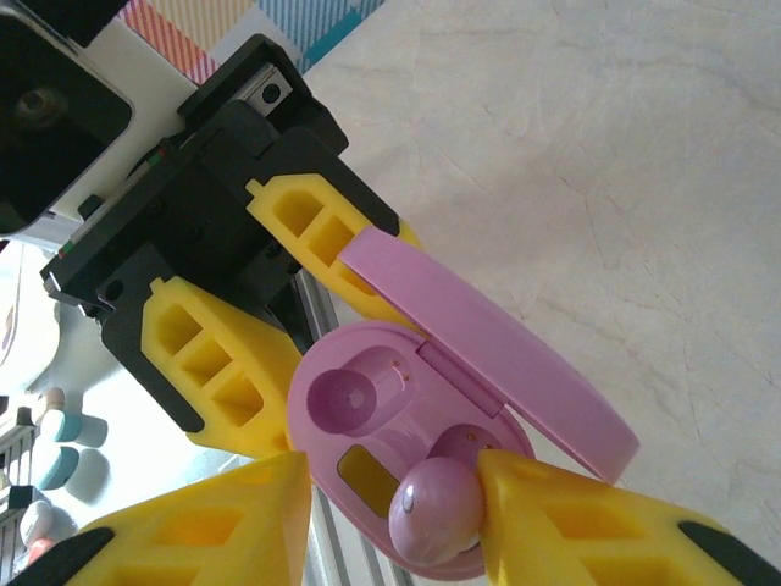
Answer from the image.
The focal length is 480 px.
the way the lid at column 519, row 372 has to move sideways to be horizontally centred in the shot: left.
The earbud is the target; the vertical direction the lid needs to travel in the image is down.
